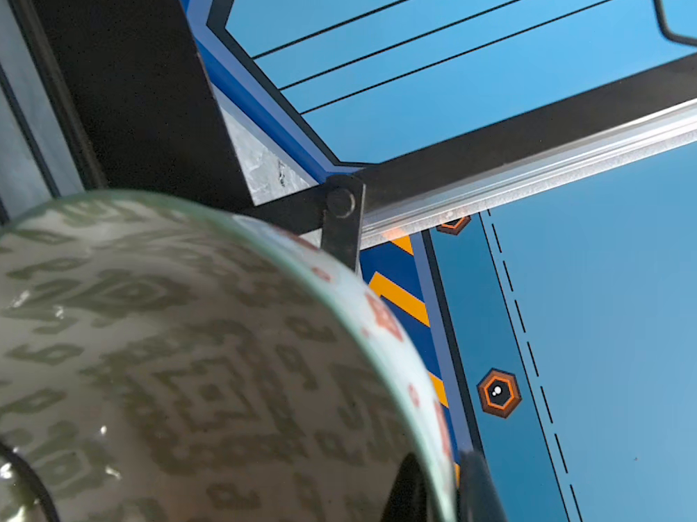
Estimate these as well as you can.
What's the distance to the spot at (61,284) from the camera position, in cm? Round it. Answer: The depth is 12 centimeters.
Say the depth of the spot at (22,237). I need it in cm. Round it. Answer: Estimated at 11 centimeters.
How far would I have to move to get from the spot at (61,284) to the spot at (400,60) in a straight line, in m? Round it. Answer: Looks like 0.30 meters.
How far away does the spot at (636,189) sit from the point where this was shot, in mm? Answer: The spot at (636,189) sits about 481 millimeters away.
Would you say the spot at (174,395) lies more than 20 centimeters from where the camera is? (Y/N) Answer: N
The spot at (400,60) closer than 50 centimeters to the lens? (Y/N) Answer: Y
